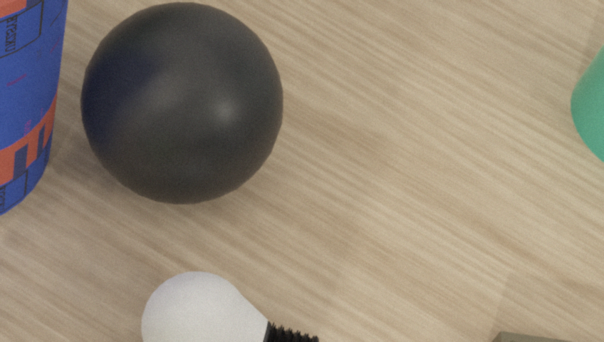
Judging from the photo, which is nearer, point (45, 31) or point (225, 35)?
point (45, 31)

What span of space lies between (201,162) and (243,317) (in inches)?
1.94

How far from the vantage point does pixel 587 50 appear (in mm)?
502

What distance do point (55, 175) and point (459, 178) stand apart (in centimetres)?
14.9

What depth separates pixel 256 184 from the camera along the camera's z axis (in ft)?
1.388

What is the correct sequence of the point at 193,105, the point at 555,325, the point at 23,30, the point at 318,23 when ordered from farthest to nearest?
the point at 318,23 → the point at 555,325 → the point at 193,105 → the point at 23,30

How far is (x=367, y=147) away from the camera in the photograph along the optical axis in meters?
0.445

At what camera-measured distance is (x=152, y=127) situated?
0.361m

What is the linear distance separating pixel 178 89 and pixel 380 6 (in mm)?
151

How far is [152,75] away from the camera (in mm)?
361

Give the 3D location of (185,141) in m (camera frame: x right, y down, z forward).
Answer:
(-0.036, -0.009, 0.363)

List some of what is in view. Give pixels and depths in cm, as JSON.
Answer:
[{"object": "ball", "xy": [181, 102], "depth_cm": 36.0}]

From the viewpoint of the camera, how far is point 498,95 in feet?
1.559

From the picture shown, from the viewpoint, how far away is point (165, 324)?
1.156ft

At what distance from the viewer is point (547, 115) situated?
476mm

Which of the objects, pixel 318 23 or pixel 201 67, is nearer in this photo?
pixel 201 67

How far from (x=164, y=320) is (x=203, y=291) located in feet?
0.047

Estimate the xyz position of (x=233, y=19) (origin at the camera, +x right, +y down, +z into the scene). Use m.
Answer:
(-0.022, -0.049, 0.382)
